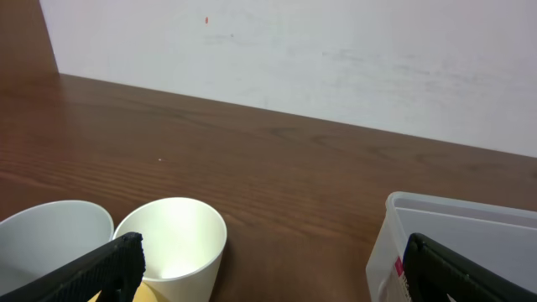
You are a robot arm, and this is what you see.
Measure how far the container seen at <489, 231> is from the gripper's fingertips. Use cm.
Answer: 29.4 cm from the fingertips.
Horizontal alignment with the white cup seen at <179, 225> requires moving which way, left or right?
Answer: Left, no doubt.
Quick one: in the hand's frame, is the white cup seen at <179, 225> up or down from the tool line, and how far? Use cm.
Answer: Shift 8.9 cm down.
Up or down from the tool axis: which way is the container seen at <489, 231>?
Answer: Move the gripper down.
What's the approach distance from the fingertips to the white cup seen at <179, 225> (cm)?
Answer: Looks like 11.5 cm.
